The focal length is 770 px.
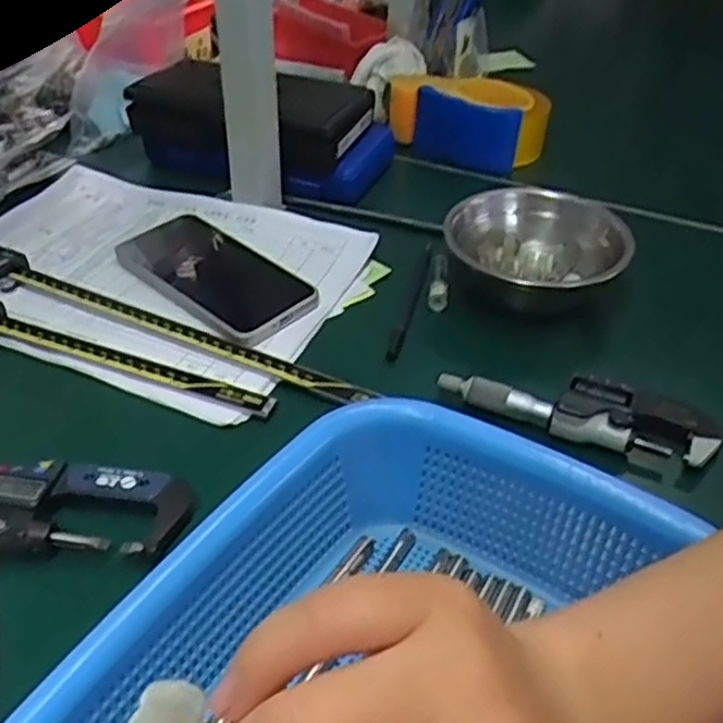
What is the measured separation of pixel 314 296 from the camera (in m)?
0.521

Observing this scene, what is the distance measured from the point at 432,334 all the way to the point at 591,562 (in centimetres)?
21.8

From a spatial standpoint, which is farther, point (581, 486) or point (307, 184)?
point (307, 184)

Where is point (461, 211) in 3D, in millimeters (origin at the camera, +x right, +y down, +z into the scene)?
(68, -102, 524)

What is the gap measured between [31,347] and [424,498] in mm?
277

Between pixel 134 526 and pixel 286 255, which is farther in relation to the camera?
pixel 286 255

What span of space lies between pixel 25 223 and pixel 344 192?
0.250 m

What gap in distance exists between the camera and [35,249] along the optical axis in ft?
1.872

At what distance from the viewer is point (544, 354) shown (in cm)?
52.4

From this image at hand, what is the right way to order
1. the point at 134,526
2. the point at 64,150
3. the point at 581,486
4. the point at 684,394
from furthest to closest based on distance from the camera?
1. the point at 64,150
2. the point at 684,394
3. the point at 134,526
4. the point at 581,486

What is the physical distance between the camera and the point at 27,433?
0.461 metres

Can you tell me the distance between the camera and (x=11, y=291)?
1.754 feet

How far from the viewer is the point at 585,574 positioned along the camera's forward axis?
0.349m

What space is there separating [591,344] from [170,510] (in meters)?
0.306

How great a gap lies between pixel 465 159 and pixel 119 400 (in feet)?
1.241

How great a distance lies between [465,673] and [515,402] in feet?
0.975

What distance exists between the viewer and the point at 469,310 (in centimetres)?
52.8

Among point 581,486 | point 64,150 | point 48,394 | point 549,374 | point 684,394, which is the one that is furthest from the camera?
point 64,150

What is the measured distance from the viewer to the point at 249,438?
451mm

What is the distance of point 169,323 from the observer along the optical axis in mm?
508

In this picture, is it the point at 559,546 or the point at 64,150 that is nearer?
the point at 559,546

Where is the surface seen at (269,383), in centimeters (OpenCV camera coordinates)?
(-5.7, 1.4, 47.3)

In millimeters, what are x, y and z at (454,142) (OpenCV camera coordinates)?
(82, -193, 676)
